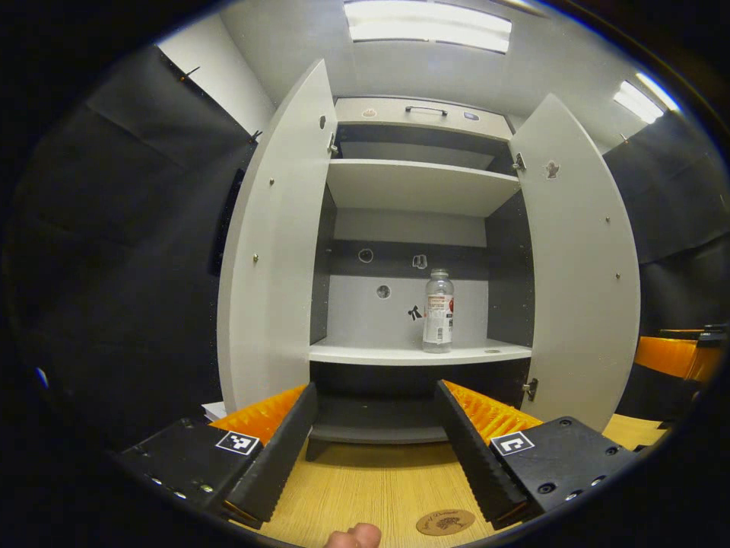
point (x=440, y=362) depth estimate (m):
0.41
point (x=340, y=230) camera distance (m):
0.70
camera distance difference point (x=480, y=313) vs point (x=542, y=380) (m):
0.33
estimated depth of point (x=427, y=428) (m):
0.44
camera range to point (x=361, y=372) (m):
0.66
point (x=427, y=428) → point (x=340, y=230) length (m):
0.63
depth to point (x=262, y=448) (m):
0.07
distance from point (x=480, y=313) to point (x=361, y=372) (m):
0.41
